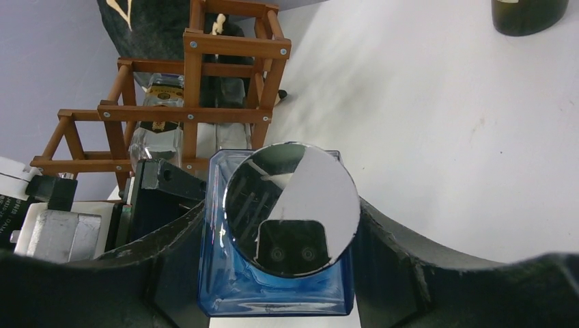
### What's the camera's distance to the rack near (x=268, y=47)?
It's 35.3 cm away.

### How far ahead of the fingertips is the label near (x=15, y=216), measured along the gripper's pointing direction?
0.5 cm forward.

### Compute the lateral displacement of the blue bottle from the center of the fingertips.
From here, 1.4 cm to the left.

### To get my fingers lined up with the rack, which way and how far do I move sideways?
That's 2.2 cm to the left.

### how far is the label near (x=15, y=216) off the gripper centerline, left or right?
16.2 cm to the left, roughly.

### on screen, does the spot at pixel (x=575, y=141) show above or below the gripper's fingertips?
The spot at pixel (x=575, y=141) appears above the gripper's fingertips in the picture.

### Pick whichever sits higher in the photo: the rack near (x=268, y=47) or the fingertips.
The rack near (x=268, y=47) is higher in the photo.

